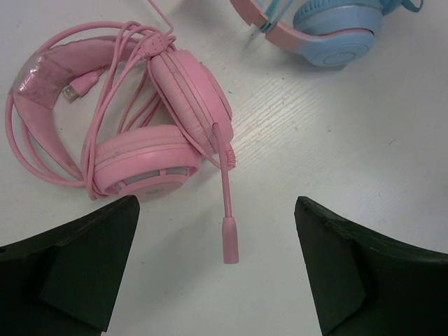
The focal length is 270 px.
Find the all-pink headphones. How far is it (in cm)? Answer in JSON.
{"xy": [147, 160], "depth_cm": 21.9}
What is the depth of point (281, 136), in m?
0.325
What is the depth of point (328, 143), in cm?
33.0
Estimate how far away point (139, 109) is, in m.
0.305
